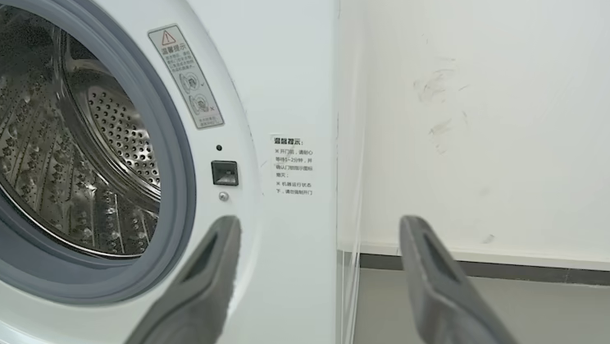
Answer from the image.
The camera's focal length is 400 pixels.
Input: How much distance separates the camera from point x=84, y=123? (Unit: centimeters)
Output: approx. 80.3 centimeters
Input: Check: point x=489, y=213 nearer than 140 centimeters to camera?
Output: yes
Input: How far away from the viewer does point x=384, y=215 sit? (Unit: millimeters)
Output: approx. 980 millimeters
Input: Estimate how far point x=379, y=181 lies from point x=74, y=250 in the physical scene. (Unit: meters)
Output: approx. 0.647 meters
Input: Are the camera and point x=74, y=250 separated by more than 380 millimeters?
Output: yes
